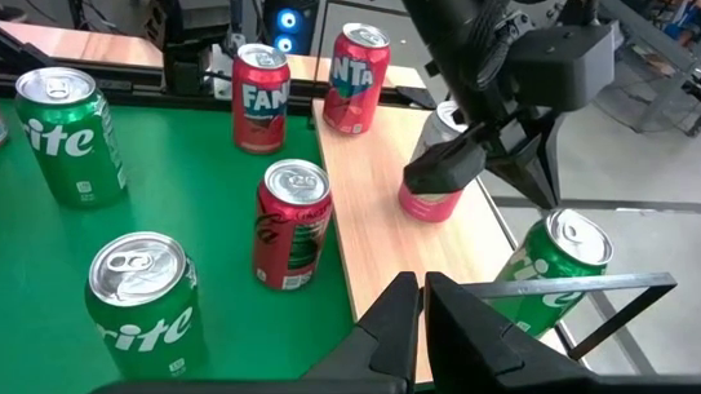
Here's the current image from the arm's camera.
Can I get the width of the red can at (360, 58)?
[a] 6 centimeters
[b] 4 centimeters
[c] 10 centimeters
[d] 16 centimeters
a
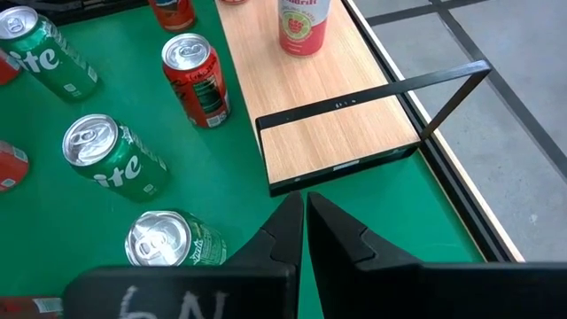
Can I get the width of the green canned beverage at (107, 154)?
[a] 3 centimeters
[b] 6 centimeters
b
